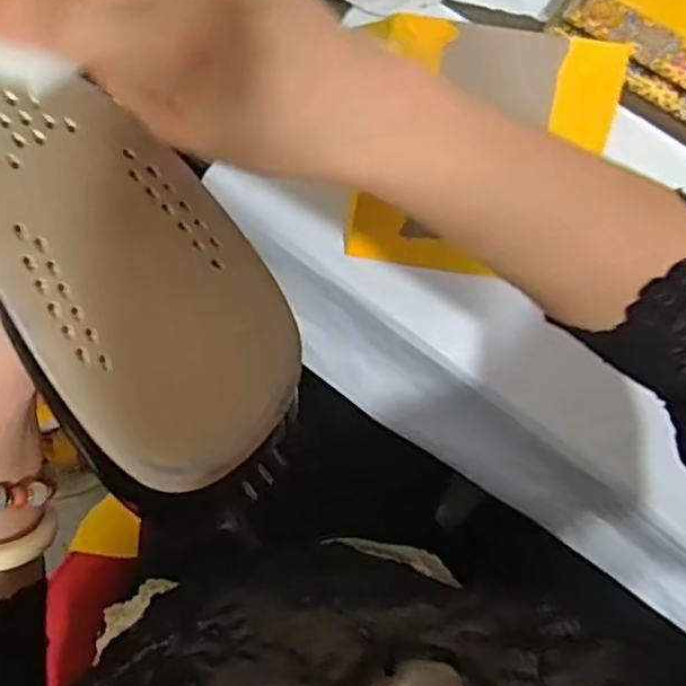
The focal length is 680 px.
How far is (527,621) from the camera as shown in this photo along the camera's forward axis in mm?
344

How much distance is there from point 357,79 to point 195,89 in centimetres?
6.2

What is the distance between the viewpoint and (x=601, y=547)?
0.567 metres

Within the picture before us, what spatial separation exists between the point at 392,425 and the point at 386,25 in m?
0.300

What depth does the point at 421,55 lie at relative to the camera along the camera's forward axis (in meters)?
0.450

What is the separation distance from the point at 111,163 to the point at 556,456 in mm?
377

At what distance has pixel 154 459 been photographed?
0.278 meters

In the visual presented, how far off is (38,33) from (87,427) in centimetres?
14.9

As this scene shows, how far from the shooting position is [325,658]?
30.7 centimetres

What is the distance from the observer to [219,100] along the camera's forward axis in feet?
0.698

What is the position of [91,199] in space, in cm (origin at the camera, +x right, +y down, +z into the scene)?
(-10.4, -5.9, 25.8)

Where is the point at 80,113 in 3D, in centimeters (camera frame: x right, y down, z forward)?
(-10.9, -9.5, 25.2)

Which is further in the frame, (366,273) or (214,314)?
(366,273)

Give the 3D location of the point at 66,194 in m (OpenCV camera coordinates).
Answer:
(-0.113, -0.060, 0.250)

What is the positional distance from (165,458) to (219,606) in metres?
0.092

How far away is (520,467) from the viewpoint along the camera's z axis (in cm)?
54.7

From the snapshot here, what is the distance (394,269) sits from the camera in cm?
49.7

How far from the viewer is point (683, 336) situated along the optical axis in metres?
0.313

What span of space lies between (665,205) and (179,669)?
0.276m
